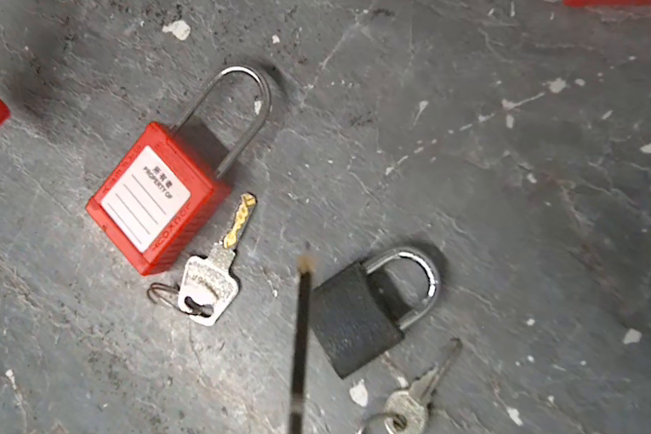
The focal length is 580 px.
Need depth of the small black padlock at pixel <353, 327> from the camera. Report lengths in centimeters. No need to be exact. 21cm
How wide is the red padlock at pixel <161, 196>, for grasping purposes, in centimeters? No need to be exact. 4cm
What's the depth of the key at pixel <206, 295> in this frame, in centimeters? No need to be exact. 24cm
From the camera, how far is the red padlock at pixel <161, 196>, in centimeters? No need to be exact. 23cm
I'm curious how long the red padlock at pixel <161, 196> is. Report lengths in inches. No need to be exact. 3in
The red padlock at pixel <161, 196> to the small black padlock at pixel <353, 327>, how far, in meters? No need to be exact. 0.09m
